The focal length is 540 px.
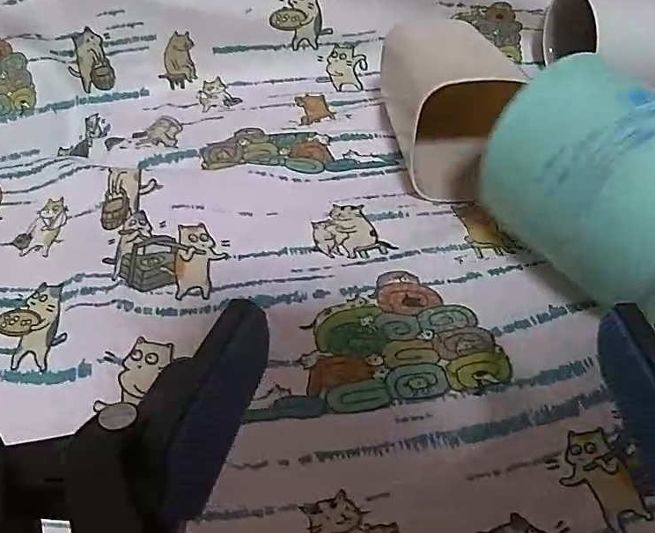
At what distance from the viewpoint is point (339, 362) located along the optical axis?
0.200 meters

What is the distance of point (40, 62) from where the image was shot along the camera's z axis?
32.6cm

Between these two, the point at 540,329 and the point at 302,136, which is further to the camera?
the point at 302,136

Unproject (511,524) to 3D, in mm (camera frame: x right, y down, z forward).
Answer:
(52, 83, 148)

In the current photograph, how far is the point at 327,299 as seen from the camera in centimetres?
22.2

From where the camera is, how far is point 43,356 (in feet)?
0.670

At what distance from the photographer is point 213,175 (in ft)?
0.932

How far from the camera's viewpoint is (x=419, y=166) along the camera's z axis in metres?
0.279

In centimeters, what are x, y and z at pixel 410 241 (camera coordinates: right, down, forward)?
(3.8, -1.1, 24.6)

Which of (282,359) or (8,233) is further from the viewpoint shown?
(8,233)

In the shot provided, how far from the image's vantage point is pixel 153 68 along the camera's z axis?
355mm

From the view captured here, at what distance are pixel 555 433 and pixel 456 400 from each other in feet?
0.122

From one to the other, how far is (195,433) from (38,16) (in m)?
0.334

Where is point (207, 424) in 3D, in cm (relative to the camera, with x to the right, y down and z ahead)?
(-2.1, 2.8, 9.0)

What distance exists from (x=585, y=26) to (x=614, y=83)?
209 mm

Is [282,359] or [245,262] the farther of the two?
[245,262]

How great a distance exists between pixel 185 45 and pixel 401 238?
21.7 cm

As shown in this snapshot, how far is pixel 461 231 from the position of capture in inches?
9.81

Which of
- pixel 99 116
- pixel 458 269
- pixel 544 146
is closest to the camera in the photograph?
pixel 544 146

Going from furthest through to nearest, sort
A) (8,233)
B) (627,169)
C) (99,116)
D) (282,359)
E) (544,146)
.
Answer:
1. (99,116)
2. (8,233)
3. (282,359)
4. (544,146)
5. (627,169)

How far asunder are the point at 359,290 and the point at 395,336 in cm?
2.8

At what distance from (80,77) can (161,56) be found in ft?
0.207

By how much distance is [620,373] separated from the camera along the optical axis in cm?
9.5
